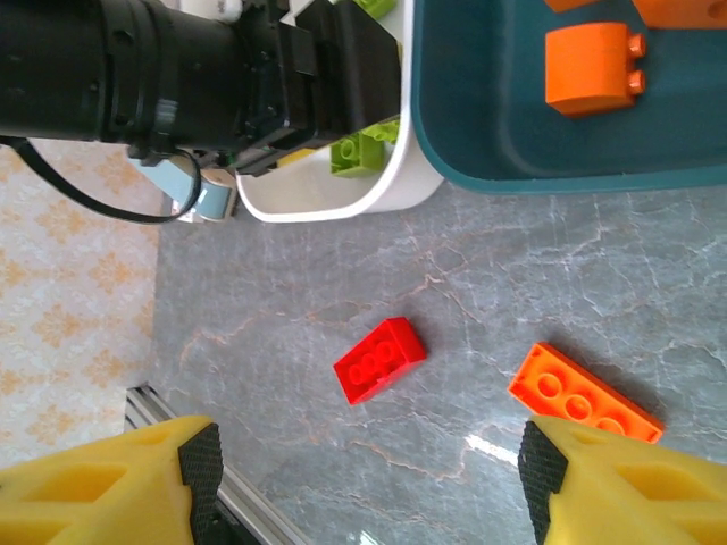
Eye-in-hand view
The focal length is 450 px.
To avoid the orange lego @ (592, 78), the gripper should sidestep left.
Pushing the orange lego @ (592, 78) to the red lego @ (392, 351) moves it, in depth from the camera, farther
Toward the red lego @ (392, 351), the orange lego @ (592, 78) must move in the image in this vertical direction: down.
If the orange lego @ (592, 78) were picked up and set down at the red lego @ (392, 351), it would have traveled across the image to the left.
